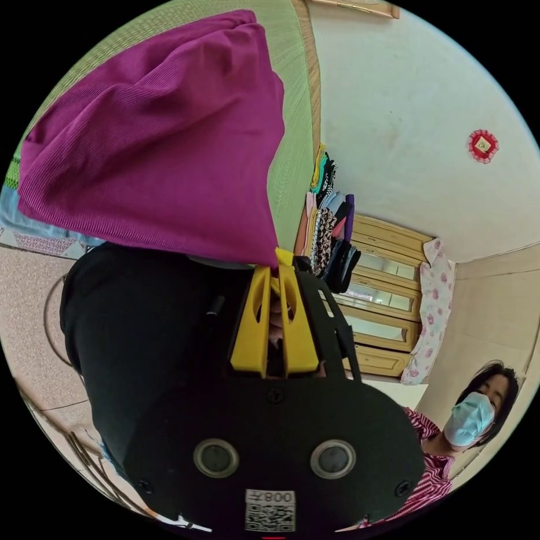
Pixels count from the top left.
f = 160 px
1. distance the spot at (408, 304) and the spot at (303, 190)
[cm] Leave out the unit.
205.8
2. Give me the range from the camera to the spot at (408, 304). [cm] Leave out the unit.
165.6
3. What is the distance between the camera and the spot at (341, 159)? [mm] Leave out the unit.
1158
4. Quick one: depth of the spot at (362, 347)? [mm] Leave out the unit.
1666
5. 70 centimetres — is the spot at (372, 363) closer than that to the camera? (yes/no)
No
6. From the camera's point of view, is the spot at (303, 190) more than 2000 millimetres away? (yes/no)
No
